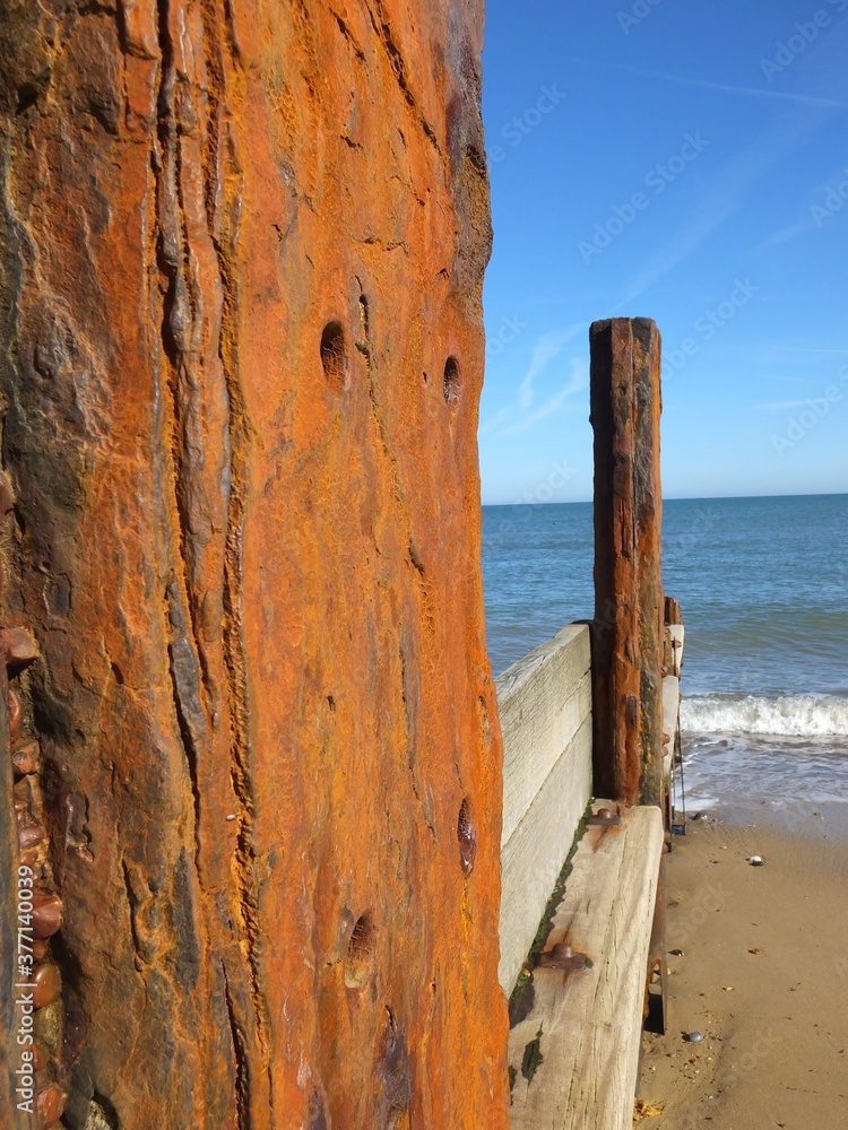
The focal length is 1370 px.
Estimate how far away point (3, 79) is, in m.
0.663
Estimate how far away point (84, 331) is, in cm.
66.6
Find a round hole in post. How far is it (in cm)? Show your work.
Location: (360, 953)
Edge pixels: (354, 988), (366, 914)
Apparent size = sqrt((366 - 354)^2 + (988 - 914)^2) = 75 px
Physical size: about 4.0 cm
Distance from the camera = focal length * physical size / apparent size = 1370 * 4.0 / 75 = 73.1 cm
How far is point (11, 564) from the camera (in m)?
0.672
